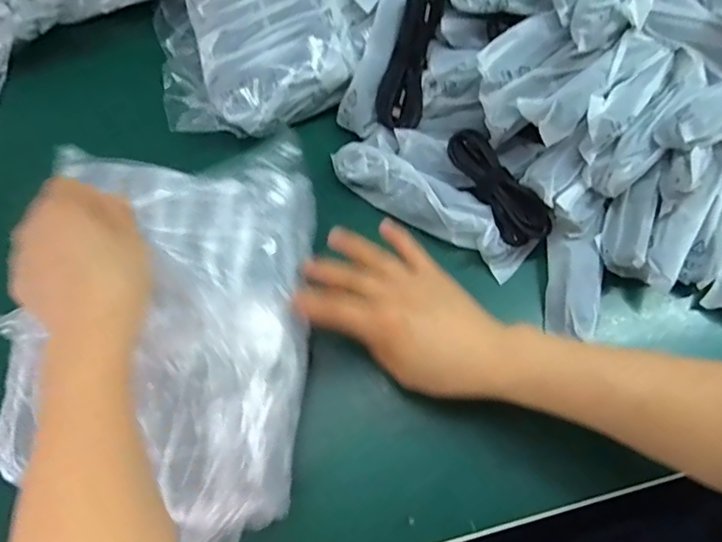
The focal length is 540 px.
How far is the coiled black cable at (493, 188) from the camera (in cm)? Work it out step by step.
Edge pixels: (450, 137), (542, 239)
Real size ≈ 11.1 cm
Apparent size = √((542 - 450)² + (239 - 137)²) = 137 px
Depth = focal length × real size / apparent size = 540 × 11.1 / 137 = 43.8 cm
